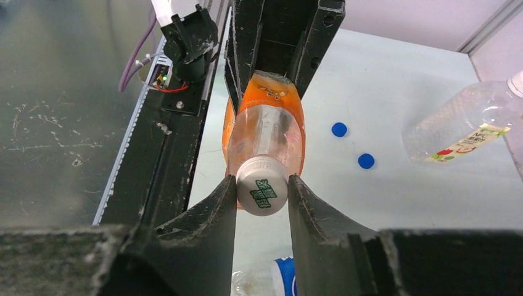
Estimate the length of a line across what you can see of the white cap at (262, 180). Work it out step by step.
Actual size ~ 3.4 cm
Endpoints: (262, 156), (262, 215)
Apparent size = 215 - 156 = 59 px
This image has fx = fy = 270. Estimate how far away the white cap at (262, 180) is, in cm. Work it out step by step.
Distance = focal length * actual size / apparent size = 270 * 3.4 / 59 = 15.6 cm
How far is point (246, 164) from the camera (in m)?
0.15
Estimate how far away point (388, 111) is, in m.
0.62
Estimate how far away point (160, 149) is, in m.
0.47
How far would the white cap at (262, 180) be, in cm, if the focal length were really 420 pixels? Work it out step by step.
Distance = focal length * actual size / apparent size = 420 * 3.4 / 59 = 24.2 cm
